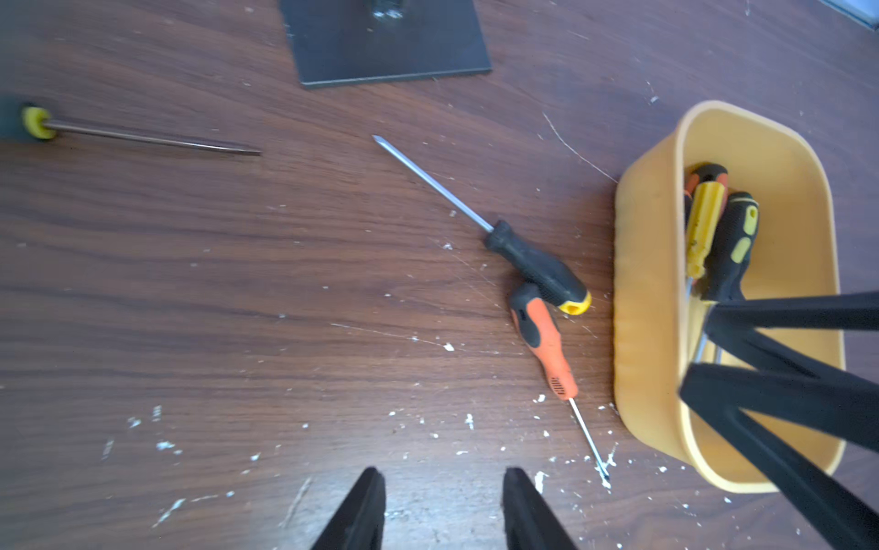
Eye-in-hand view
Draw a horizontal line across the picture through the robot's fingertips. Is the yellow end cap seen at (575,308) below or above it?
above
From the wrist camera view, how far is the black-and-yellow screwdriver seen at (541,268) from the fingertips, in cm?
16 centimetres
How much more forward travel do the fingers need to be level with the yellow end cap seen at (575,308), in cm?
14 centimetres
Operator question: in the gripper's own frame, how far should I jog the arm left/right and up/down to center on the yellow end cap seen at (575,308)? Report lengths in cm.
10 centimetres right, 2 centimetres down
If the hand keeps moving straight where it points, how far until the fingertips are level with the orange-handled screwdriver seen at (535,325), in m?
0.12 metres
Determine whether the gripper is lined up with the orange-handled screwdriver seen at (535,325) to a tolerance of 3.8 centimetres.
no
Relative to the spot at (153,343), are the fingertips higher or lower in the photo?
lower
